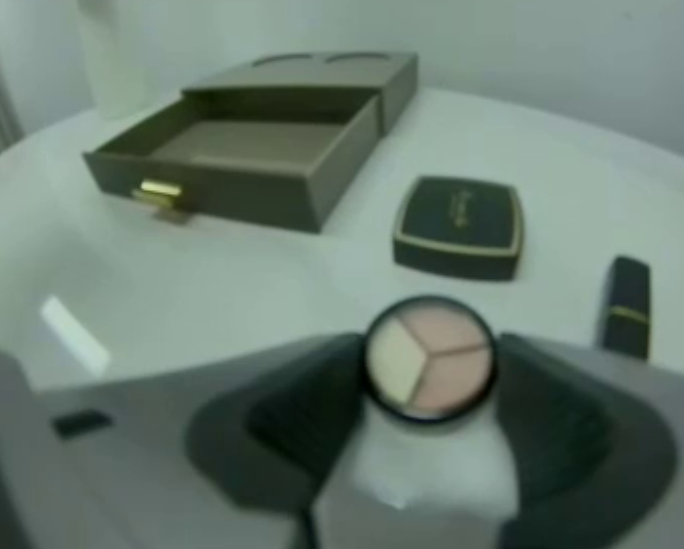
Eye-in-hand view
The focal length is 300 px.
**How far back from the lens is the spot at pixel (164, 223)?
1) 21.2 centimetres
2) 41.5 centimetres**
1

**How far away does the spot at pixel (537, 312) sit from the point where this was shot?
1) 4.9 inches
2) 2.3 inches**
1

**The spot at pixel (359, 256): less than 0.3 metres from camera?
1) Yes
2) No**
1

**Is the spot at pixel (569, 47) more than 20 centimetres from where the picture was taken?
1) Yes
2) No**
1

